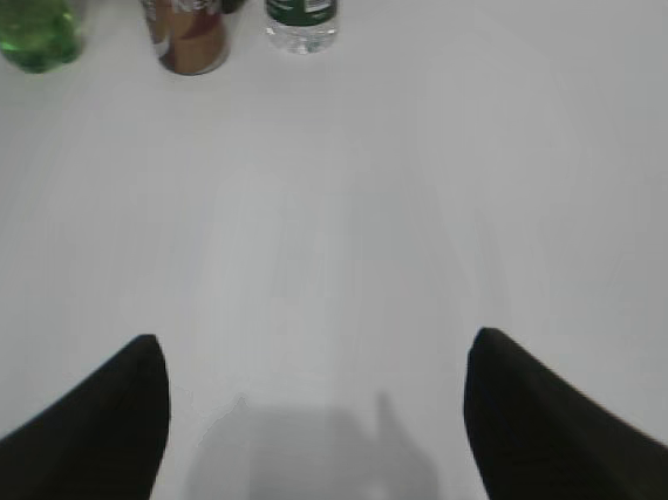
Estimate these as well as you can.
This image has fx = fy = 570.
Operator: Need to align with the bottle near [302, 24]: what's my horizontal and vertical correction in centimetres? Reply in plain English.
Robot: You point straight at the bottle near [302, 24] after moving 0.6 cm to the left and 5.7 cm up.
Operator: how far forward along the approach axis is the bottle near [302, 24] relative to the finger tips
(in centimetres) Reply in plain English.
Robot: Measured along the approach axis, the fingertips are short of the bottle near [302, 24] by 28.5 cm.
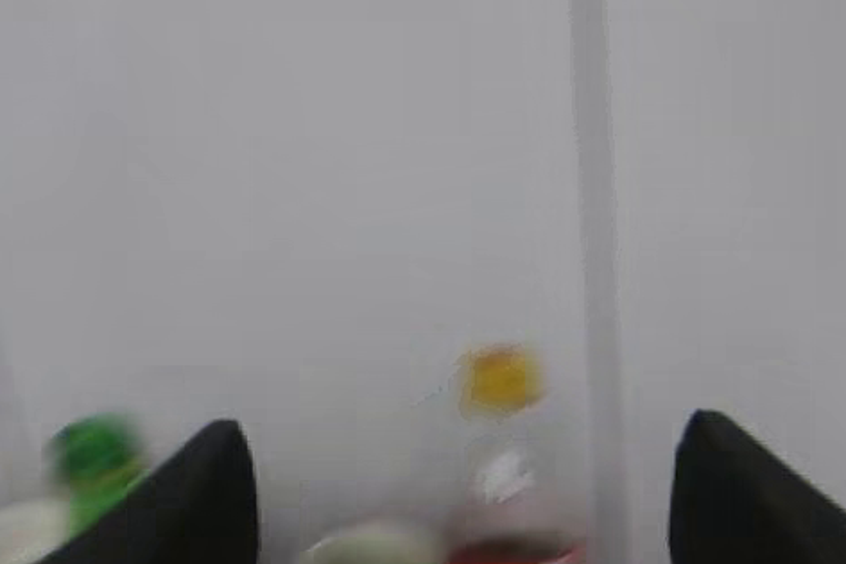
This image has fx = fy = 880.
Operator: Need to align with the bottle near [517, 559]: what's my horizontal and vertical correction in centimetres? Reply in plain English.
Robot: You point straight at the bottle near [517, 559] after moving 2.9 cm to the right and 22.9 cm down.
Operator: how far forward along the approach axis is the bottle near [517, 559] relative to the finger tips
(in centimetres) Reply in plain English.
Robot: Measured along the approach axis, the fingertips are short of the bottle near [517, 559] by 25.1 cm.
